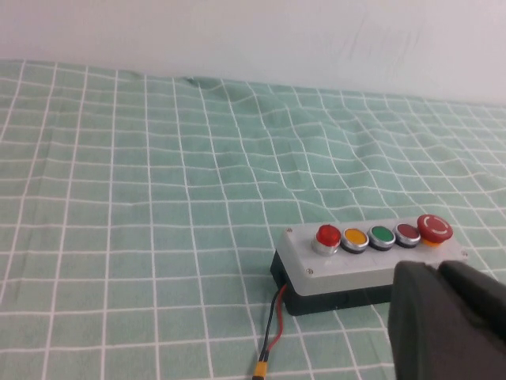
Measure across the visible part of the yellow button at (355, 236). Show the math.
True span ≈ 2.3 cm
Endpoints: (345, 236), (366, 236)
Span in the image = 366 - 345 = 21 px
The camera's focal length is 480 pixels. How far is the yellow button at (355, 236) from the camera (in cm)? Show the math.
Depth = focal length * true span / span in the image = 480 * 2.3 / 21 = 52.6 cm
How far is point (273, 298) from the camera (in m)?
0.518
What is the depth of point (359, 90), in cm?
93.6
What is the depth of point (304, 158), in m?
0.723
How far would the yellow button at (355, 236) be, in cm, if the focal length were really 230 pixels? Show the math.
Depth = focal length * true span / span in the image = 230 * 2.3 / 21 = 25.2 cm
